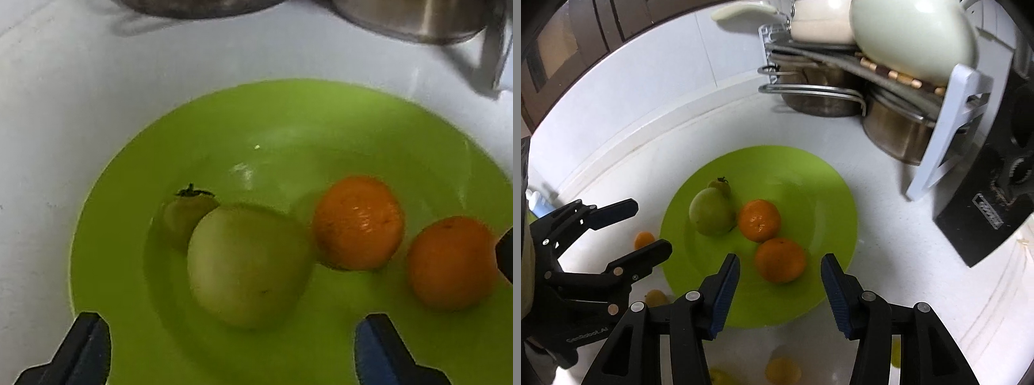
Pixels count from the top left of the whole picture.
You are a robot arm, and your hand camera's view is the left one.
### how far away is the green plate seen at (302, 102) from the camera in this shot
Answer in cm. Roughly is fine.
Roughly 28 centimeters from the viewpoint.

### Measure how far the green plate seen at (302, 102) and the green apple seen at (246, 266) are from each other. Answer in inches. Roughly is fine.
Around 5 inches, point to point.

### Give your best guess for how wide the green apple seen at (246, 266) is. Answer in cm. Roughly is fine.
Looks like 5 centimeters.

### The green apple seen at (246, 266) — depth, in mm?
174 millimeters.

